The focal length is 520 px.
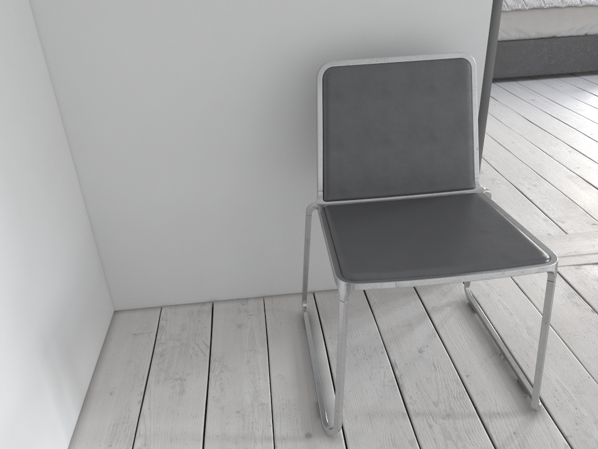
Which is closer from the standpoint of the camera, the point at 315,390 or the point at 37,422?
the point at 37,422

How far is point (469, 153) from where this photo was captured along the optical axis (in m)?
1.41

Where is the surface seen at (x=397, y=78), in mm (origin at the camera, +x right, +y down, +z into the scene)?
(255, -374, 1342)

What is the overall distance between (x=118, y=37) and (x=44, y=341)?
2.56 feet

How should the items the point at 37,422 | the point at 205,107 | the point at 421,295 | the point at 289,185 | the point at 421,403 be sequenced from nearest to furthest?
the point at 37,422 → the point at 421,403 → the point at 205,107 → the point at 289,185 → the point at 421,295

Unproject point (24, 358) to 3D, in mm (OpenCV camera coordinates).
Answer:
(-583, 288, 1101)

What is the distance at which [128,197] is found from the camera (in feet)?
5.12

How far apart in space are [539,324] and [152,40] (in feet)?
4.58

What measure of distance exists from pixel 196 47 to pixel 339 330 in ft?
2.72

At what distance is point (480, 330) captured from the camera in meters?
1.59

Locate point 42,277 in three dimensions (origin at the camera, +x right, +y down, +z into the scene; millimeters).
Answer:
(-605, 129, 1221)

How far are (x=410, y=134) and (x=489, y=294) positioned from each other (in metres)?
0.69

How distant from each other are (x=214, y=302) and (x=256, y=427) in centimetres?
55

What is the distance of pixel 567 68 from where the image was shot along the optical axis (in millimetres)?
4057

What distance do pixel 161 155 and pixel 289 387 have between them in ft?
2.48

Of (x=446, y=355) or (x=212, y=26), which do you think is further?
(x=446, y=355)

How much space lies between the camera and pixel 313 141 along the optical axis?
1537 mm

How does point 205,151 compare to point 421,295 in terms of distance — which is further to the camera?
point 421,295

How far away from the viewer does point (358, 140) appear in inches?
54.1

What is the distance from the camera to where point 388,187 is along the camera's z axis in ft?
4.64

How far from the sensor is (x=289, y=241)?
5.56ft

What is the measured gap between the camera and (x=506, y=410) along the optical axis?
132 centimetres

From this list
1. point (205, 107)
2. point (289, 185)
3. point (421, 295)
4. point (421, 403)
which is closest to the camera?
point (421, 403)
